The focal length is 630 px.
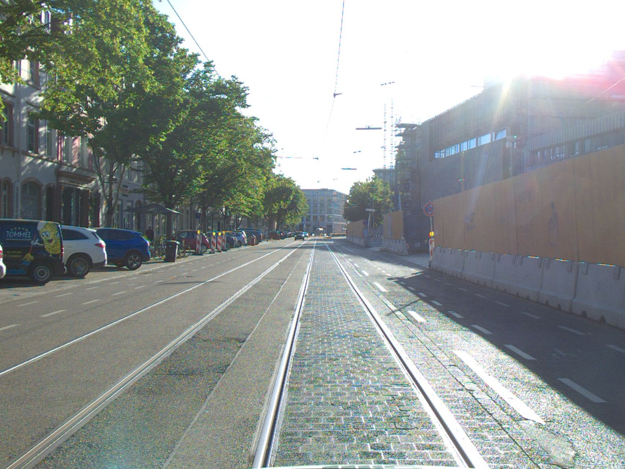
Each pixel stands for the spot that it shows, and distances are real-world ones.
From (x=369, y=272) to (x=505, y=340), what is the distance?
16.2m

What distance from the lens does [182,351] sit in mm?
8099

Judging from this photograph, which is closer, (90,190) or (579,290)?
(579,290)

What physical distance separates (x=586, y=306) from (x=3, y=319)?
1061 centimetres

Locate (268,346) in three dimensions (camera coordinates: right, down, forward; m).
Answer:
(-0.60, 1.43, 8.53)

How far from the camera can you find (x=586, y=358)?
7793mm

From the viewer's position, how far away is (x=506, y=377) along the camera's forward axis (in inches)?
267

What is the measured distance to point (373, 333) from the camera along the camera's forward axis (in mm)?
9603

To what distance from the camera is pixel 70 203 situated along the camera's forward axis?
3590 cm

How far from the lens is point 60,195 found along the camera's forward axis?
3421cm

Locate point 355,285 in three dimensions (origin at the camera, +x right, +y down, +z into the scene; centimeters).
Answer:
(127, 144, 1859)

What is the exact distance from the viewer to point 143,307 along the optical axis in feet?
41.0

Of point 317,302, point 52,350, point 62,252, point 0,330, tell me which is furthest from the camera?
point 62,252

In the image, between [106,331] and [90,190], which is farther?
[90,190]

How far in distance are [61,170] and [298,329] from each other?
28143 mm

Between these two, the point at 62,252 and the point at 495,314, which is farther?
the point at 62,252

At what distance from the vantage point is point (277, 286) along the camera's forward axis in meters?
18.0

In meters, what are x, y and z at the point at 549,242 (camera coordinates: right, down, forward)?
(5.47, 0.19, 14.37)

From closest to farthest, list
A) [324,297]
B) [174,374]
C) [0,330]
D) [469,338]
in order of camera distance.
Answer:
[174,374]
[469,338]
[0,330]
[324,297]

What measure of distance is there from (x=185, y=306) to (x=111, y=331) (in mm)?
3182

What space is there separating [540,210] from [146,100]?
19227 millimetres

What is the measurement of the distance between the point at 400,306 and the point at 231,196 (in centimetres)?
3977

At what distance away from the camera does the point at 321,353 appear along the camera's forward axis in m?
7.98
